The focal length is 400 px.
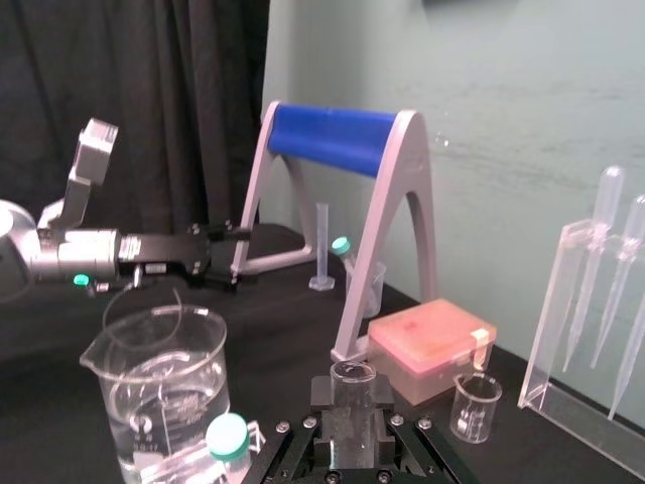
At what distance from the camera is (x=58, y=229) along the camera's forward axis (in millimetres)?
384

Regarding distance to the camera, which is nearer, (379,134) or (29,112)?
(379,134)

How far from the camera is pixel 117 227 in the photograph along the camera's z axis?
121.1 centimetres

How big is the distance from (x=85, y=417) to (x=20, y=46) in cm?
104.3

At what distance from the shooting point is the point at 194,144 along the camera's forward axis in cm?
104.0

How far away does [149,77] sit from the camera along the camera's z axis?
1.048m

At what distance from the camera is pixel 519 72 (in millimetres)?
663

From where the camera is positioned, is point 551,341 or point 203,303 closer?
point 551,341

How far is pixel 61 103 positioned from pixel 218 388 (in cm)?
110.2

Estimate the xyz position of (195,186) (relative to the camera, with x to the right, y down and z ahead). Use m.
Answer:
(-0.354, -0.168, 1.068)

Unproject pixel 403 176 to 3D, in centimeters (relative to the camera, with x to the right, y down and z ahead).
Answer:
(7.9, -7.3, 40.6)

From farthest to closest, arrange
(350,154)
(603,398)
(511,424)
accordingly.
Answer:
(603,398) → (350,154) → (511,424)

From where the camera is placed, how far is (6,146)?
3.427ft

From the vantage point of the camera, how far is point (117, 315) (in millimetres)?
542

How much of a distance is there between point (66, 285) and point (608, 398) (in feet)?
2.871

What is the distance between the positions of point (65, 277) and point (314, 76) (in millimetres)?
960

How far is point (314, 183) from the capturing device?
1.295 m

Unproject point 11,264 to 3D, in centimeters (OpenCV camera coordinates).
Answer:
(-31.1, 1.6, 38.9)

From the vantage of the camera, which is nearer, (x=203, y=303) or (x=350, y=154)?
(x=350, y=154)

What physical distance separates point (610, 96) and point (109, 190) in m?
1.211

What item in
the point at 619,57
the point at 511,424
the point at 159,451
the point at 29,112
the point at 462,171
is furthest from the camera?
the point at 29,112

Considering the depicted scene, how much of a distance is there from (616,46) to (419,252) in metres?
0.412

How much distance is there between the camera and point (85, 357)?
269 mm
